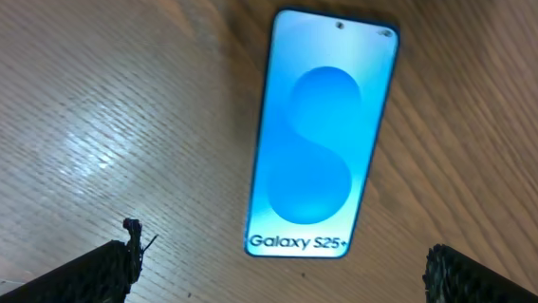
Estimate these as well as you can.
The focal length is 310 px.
Q1. is the phone thinner than 0.04 metres across
[a] No
[b] Yes
A1. [a]

Q2. real length of the phone?
[a] 0.264 metres
[b] 0.090 metres
[c] 0.154 metres
[d] 0.452 metres
A2. [c]

Q3. depth of the phone
[a] 0.350 metres
[b] 0.174 metres
[c] 0.247 metres
[d] 0.123 metres
A3. [b]

